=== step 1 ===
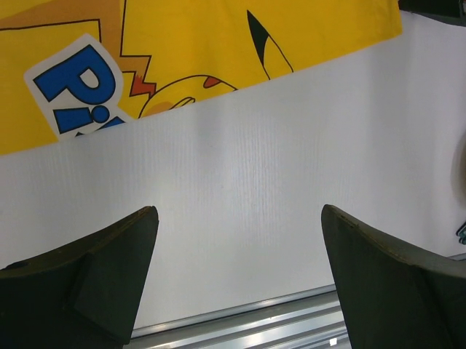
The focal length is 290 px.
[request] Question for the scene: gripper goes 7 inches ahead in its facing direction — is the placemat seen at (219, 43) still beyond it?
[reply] yes
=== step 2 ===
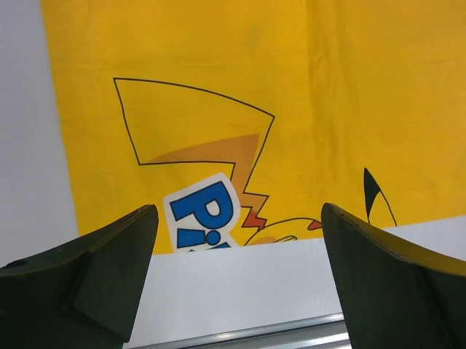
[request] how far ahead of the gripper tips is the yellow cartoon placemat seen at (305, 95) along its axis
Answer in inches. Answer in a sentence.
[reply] Looking down the gripper's axis, the fingertips are behind the yellow cartoon placemat seen at (305, 95) by 7.4 inches.
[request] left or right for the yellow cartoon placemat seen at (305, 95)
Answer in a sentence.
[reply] Relative to my fingers, the yellow cartoon placemat seen at (305, 95) is on my right.
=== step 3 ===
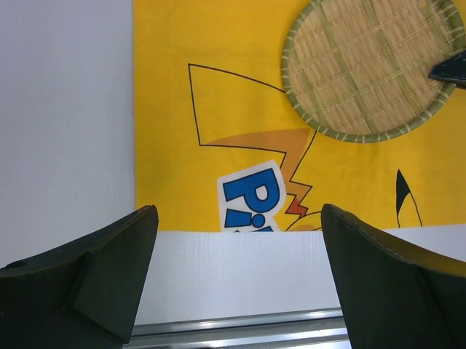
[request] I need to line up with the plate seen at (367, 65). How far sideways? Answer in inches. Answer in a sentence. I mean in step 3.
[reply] With respect to the gripper tips, the lateral displacement of the plate seen at (367, 65) is 6.1 inches to the right.
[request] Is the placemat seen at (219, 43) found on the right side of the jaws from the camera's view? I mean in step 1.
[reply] no
